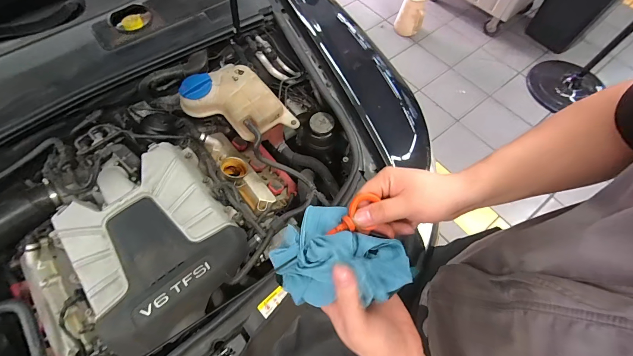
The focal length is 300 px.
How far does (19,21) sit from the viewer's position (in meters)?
0.796

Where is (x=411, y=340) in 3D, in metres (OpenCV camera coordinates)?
(0.093, 0.160, 0.300)

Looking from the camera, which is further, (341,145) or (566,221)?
(341,145)

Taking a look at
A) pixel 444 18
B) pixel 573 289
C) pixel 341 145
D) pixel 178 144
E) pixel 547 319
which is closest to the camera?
pixel 573 289

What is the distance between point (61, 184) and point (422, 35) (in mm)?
2348

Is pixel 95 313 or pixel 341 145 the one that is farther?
pixel 341 145

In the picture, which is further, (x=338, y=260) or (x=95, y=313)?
(x=95, y=313)

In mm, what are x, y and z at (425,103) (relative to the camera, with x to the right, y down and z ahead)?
(691, -477, 1919)

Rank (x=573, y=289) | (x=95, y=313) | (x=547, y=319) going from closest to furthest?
(x=573, y=289) < (x=547, y=319) < (x=95, y=313)

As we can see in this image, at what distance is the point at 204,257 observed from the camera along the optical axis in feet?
2.066

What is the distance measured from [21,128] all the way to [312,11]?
95.0cm

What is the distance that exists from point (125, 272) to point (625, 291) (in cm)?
74.8

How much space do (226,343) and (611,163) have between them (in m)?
0.671

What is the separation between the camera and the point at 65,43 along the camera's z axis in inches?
30.91

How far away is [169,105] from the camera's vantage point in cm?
90.3

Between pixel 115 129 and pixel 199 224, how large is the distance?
350 mm

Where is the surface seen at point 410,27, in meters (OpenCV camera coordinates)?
(0.699, -1.121, 2.231)

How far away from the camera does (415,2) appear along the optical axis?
6.667 feet

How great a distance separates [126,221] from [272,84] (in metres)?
0.523

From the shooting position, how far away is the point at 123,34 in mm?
824

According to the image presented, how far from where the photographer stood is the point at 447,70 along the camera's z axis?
2080 mm

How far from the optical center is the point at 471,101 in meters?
1.944

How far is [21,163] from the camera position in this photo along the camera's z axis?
2.384ft
